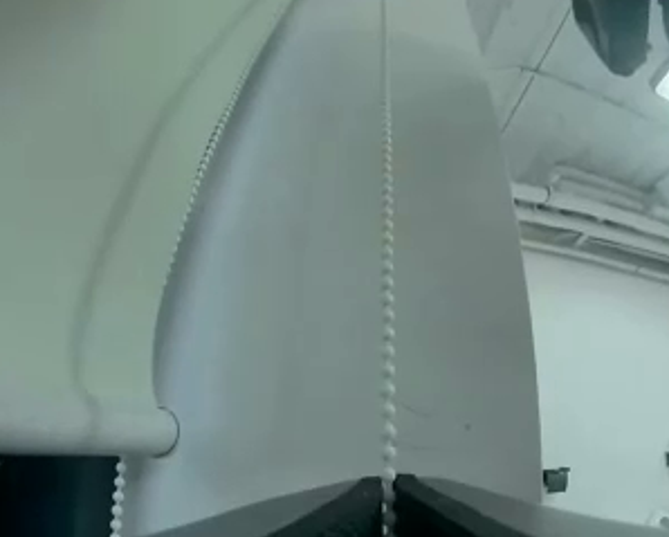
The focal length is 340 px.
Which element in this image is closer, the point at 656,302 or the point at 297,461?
the point at 297,461

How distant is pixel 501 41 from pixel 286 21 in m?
1.44

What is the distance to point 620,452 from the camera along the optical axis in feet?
4.56

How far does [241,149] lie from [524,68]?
1.71 meters

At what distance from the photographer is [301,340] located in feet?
0.59

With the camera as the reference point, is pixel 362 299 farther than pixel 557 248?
No

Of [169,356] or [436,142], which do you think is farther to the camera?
[436,142]

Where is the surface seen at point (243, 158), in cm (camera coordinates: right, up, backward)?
(-6.5, 7.9, -24.0)

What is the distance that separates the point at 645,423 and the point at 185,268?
101.89 inches

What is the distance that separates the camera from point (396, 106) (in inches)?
10.60

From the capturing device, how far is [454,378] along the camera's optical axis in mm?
169

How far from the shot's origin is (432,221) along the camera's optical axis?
0.22m

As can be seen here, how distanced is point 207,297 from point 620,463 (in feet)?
7.75

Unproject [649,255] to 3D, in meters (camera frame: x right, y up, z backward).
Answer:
(2.340, 0.182, -1.929)

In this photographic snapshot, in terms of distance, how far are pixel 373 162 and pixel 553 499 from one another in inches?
77.48

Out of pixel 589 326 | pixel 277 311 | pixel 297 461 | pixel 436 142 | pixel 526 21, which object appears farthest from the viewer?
pixel 589 326

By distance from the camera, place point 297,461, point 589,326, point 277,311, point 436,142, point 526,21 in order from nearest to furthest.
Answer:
point 297,461 → point 277,311 → point 436,142 → point 526,21 → point 589,326

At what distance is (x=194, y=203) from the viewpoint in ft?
0.73

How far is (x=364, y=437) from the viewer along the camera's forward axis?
0.15 metres

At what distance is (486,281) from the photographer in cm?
19.7

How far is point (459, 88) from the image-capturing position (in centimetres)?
29.0

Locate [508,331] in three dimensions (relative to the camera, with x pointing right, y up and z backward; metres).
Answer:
(0.103, -0.036, -0.182)

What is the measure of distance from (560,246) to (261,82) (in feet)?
7.56
